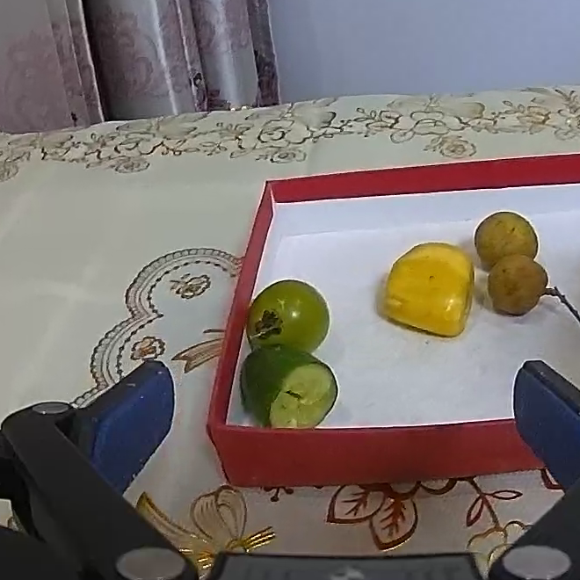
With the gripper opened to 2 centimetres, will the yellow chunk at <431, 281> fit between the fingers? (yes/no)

No.

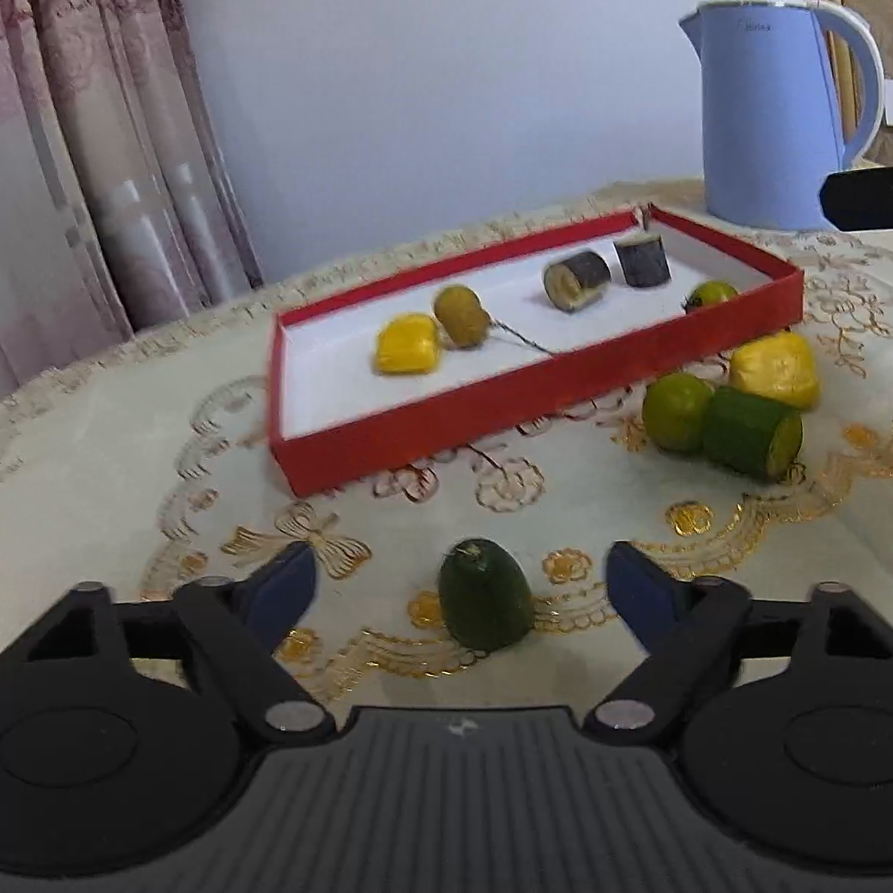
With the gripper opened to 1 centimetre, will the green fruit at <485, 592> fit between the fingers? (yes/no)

No.

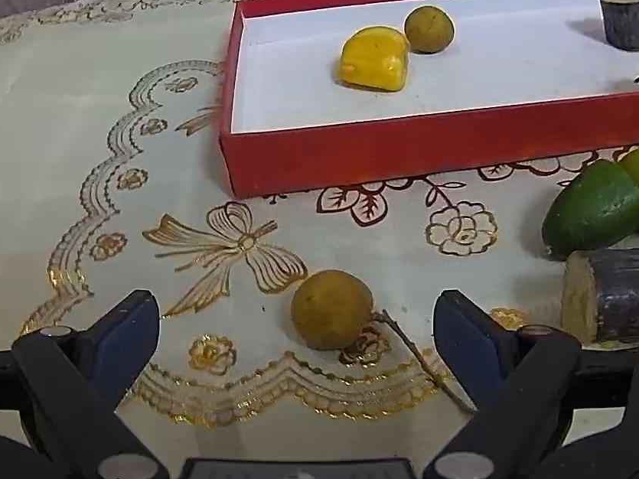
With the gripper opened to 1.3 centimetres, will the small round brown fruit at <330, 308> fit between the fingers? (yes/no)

No.

